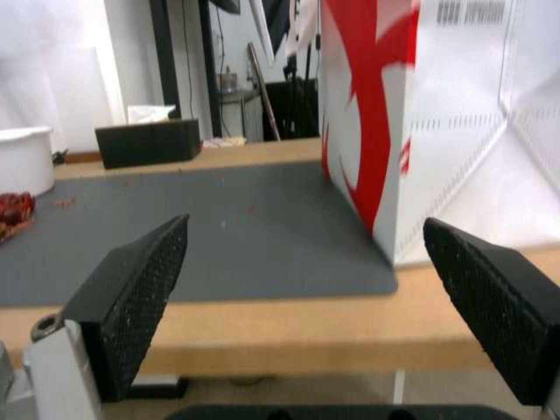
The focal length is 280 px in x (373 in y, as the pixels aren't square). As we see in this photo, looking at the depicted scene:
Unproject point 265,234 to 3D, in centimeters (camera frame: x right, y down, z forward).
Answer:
(-1.9, 2.1, 33.7)

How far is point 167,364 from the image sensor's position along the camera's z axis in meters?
0.207

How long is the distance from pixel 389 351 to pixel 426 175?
0.114 meters

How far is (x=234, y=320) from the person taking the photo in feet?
0.724

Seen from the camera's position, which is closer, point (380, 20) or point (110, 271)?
point (110, 271)

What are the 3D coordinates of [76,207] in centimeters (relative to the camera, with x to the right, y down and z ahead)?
(-35.1, -0.4, 48.1)

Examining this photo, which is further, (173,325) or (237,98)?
(237,98)

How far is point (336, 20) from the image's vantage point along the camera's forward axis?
1.027 feet

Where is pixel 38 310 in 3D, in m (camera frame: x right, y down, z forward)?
(-0.220, 0.068, 0.254)

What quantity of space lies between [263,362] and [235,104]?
175.3cm

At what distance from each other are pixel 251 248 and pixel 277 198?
12.9 centimetres

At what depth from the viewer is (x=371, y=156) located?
276 millimetres

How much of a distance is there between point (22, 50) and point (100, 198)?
0.582 m

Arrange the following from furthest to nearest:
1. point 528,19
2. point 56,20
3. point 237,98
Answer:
point 237,98 > point 56,20 > point 528,19

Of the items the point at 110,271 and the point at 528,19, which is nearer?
the point at 110,271

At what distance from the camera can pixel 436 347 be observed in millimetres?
187

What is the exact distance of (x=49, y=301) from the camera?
26.3cm

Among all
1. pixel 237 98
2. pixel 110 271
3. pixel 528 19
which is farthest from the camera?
pixel 237 98

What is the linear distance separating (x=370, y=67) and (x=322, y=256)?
5.55 inches

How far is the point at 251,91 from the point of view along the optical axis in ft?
7.055

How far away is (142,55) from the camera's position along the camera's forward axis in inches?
36.24

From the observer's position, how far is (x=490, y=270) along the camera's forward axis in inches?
3.32

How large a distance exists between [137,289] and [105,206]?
1.527 ft
